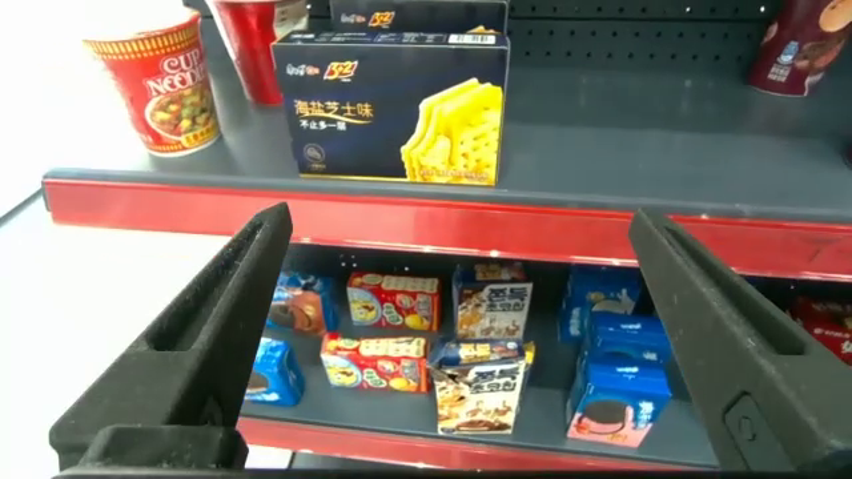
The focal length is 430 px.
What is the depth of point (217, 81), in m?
0.521
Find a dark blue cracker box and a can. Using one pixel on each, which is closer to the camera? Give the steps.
Dark blue cracker box: pixel (605, 288), depth: about 64.6 cm
Can: pixel (155, 61), depth: about 33.5 cm
Compare the depths: 33.5 < 64.6
Answer: can
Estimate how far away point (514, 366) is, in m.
0.520
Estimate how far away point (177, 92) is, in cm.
35.6
